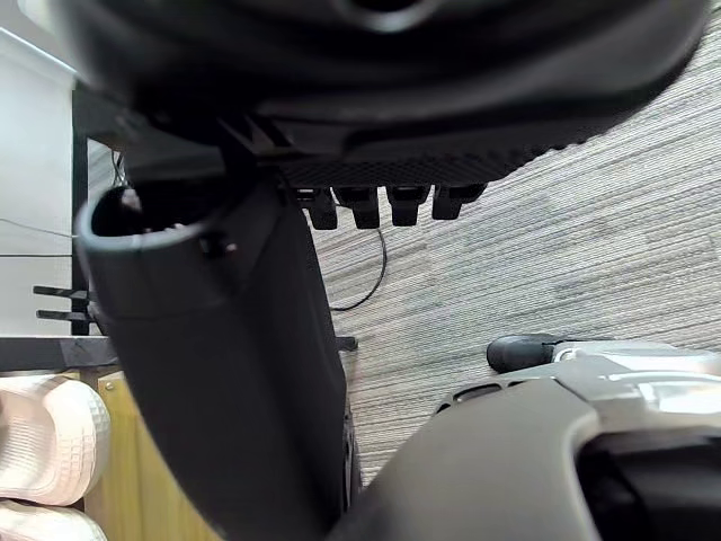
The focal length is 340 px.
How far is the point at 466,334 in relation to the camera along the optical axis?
0.58 metres

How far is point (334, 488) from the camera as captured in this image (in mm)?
68

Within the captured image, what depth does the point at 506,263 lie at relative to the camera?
0.57 metres

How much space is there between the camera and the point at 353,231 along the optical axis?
708 millimetres

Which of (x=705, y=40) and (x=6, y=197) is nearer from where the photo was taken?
(x=705, y=40)

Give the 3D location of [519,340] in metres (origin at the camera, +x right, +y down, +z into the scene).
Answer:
(0.239, 0.101, 0.533)

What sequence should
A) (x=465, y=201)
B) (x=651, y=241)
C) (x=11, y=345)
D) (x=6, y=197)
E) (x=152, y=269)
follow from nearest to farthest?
1. (x=152, y=269)
2. (x=465, y=201)
3. (x=11, y=345)
4. (x=651, y=241)
5. (x=6, y=197)

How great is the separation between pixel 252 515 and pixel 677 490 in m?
0.07

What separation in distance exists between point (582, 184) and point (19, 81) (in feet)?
5.33

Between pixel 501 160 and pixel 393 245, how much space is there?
1.974 ft

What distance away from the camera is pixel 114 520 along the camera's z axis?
0.802 feet

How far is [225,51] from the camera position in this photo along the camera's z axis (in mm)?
40

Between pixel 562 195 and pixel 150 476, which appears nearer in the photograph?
pixel 150 476

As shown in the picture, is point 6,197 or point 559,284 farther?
point 6,197

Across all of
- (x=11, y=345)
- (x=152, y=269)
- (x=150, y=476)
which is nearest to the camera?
(x=152, y=269)

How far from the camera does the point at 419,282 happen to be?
628 mm

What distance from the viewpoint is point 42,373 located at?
0.24 metres

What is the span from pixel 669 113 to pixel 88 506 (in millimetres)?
806

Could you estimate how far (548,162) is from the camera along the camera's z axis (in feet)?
1.84

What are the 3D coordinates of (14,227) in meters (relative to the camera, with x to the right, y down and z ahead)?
(-1.003, -0.141, 0.945)

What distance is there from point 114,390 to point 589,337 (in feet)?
1.91

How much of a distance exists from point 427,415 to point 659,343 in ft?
1.17

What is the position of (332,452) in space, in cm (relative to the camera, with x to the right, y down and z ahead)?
(-0.7, 3.4, 6.6)
